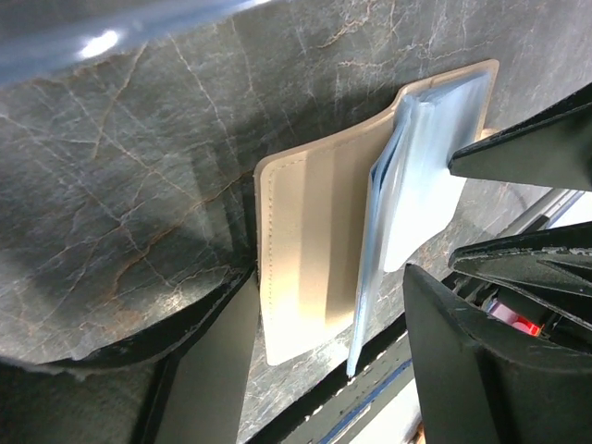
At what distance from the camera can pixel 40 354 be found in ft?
0.375

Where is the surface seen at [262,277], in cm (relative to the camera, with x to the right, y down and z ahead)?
(-1.2, 2.0, 14.7)

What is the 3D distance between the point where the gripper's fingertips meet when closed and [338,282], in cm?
4.0

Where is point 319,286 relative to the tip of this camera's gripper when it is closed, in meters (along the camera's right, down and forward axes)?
(-0.003, 0.010, 0.030)

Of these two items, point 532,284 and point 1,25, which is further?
point 532,284

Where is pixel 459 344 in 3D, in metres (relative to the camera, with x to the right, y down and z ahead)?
(0.033, 0.025, 0.078)

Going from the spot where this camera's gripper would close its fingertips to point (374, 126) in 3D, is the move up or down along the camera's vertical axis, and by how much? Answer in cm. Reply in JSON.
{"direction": "up", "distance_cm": 5.6}

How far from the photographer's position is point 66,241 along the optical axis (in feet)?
0.337

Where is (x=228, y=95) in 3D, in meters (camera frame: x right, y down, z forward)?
(-0.018, -0.034, 0.110)

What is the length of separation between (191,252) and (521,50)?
205 millimetres

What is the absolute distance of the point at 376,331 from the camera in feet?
0.910

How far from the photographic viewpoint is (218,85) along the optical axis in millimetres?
107

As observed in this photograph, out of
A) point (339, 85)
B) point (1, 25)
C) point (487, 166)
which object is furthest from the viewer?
point (487, 166)

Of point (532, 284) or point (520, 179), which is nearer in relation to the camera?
point (532, 284)

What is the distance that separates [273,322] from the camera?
0.554 feet

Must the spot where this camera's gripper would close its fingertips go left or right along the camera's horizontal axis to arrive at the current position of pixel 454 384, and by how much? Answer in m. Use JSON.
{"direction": "right", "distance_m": 0.020}

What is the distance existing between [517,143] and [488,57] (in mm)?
49

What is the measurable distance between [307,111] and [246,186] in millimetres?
32

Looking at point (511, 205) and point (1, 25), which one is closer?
point (1, 25)

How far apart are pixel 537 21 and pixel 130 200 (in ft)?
0.739

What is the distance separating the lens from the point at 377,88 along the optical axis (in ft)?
0.486

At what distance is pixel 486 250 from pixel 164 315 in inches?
4.84

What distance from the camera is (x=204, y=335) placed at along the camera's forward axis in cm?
8.6

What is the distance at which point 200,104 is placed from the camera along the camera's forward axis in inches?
4.20

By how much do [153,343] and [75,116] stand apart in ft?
0.166

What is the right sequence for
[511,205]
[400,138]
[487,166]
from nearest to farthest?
[400,138], [487,166], [511,205]

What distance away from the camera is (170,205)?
11.7 centimetres
